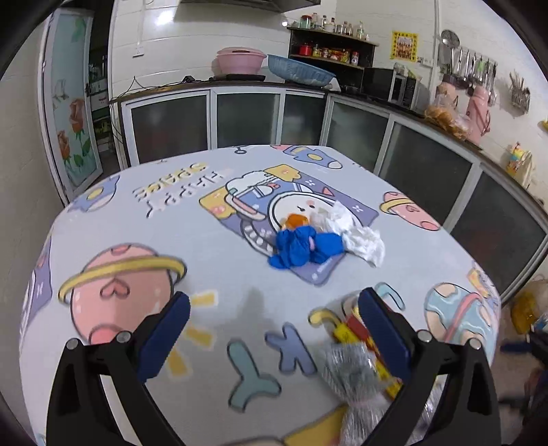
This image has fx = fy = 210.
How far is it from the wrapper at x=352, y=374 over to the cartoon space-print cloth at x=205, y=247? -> Best guess: 0.23 m.
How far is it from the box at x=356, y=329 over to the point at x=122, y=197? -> Best guess: 0.44 m.
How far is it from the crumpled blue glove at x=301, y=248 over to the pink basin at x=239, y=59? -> Best guess: 1.47 m.
